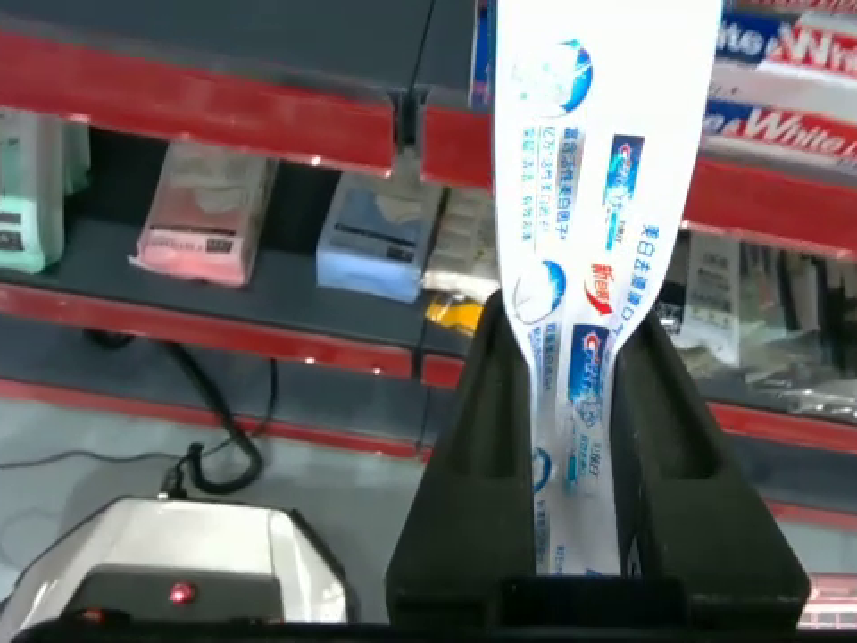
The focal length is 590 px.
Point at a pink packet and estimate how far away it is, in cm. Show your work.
Location: (213, 193)
Edge pixels: (153, 201), (259, 226)
Apparent span = √((259 − 153)² + (226 − 201)²) = 109 px
Actual span ≈ 11.9 cm
Distance = focal length × actual span ÷ apparent span = 590 × 11.9 ÷ 109 = 64.4 cm
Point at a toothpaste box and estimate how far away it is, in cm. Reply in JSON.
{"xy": [840, 91], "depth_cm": 25.8}
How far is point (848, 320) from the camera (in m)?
0.690
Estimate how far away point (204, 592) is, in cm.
81.5
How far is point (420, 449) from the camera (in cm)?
101.0
